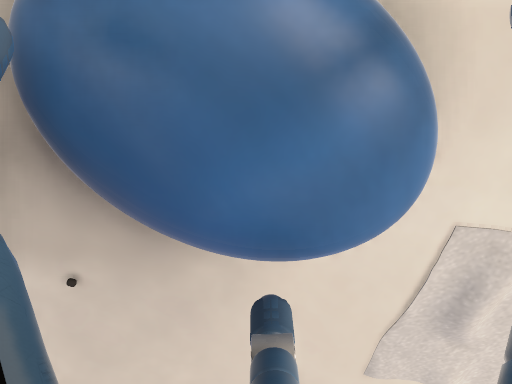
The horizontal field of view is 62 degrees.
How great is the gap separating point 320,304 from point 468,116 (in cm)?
16.0

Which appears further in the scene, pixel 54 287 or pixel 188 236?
pixel 54 287

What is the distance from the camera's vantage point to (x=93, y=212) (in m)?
0.24

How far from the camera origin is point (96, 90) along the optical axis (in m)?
0.14

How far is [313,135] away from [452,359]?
0.981 feet

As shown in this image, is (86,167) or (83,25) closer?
(83,25)

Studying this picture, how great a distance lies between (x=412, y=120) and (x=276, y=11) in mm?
57

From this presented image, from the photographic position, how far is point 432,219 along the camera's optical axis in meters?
0.24

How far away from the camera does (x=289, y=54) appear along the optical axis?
122 mm

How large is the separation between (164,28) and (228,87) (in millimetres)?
25

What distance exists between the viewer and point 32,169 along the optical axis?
0.22 metres

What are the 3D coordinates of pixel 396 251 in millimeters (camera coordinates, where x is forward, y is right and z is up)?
(263, 87, -37)

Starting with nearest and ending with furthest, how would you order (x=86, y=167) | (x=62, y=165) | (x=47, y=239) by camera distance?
1. (x=86, y=167)
2. (x=62, y=165)
3. (x=47, y=239)

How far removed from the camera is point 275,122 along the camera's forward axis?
13.1 cm

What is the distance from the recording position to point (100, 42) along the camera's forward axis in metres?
0.13

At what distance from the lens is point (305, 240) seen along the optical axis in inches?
6.71

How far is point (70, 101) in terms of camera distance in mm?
145

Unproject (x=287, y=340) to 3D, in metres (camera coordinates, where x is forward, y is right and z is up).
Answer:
(0.163, 0.012, -0.057)

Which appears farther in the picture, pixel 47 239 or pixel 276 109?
pixel 47 239

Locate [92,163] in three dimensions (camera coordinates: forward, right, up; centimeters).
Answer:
(16.2, -6.2, 1.1)

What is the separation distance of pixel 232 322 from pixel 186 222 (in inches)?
6.44

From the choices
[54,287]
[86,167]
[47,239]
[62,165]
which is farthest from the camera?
[54,287]

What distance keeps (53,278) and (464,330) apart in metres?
0.29
